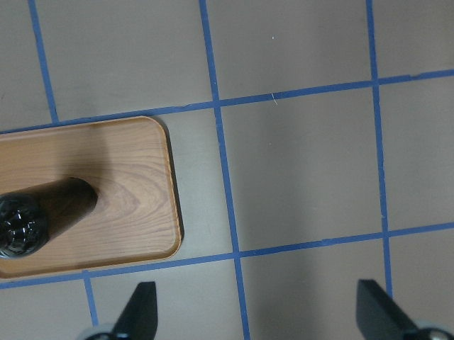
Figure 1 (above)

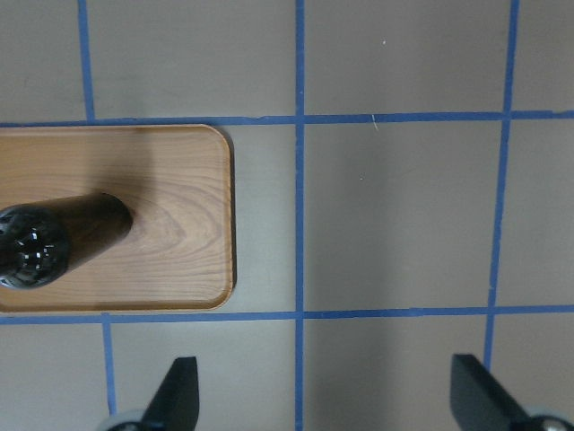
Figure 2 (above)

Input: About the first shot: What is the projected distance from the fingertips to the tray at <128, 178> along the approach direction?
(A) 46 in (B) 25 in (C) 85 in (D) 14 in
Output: D
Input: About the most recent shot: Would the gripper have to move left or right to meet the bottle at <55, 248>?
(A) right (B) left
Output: B
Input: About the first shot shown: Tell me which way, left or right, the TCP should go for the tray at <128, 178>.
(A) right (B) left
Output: B
